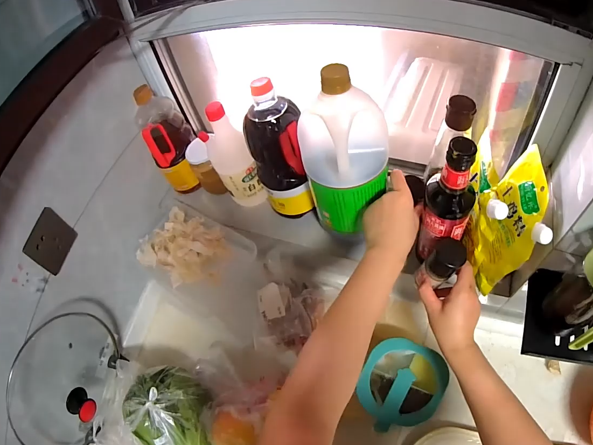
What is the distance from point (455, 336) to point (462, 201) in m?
0.18

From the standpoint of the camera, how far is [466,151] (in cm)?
30.4

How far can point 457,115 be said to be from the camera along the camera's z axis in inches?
13.26

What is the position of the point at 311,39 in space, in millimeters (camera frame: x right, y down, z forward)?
(34, -1250, 2032)

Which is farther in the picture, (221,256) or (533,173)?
(221,256)

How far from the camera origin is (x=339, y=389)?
1.020 feet

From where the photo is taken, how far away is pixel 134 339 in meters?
0.70

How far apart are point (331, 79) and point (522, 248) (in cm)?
30.9

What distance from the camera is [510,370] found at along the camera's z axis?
0.49m

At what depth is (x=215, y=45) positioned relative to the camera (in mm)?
2190

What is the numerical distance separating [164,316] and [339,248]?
19.35 inches

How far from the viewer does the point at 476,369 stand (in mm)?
338

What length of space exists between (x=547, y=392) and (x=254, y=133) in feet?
2.31

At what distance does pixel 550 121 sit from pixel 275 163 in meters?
0.40

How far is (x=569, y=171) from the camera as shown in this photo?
29.6 centimetres

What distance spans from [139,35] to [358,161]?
484 millimetres

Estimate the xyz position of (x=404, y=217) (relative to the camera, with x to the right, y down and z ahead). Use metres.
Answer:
(0.137, -0.007, 0.409)

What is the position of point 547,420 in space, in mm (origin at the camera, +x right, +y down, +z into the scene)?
(454, 386, 411)

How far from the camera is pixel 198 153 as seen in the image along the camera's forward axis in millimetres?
607

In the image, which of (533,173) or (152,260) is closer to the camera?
(533,173)
